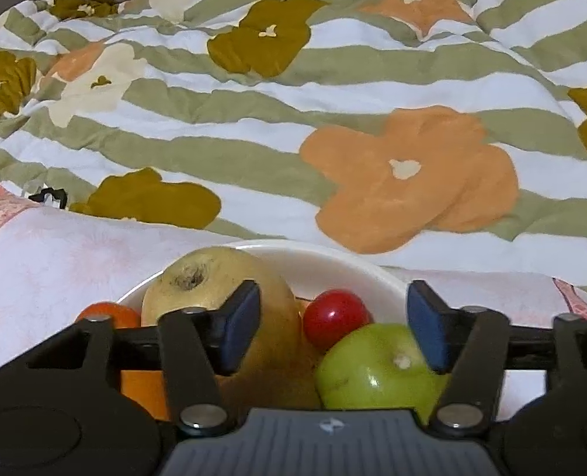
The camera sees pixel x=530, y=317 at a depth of 204mm.
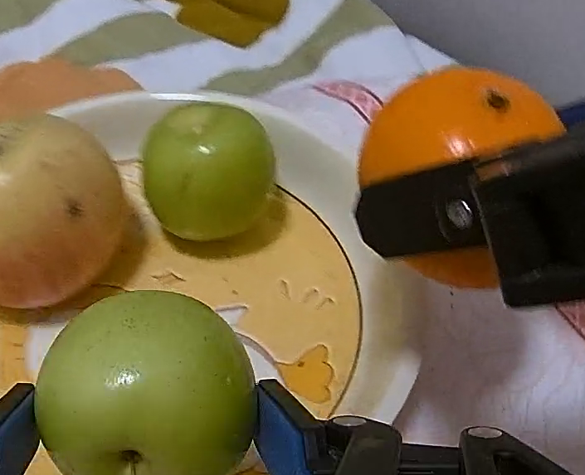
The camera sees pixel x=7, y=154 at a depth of 193mm.
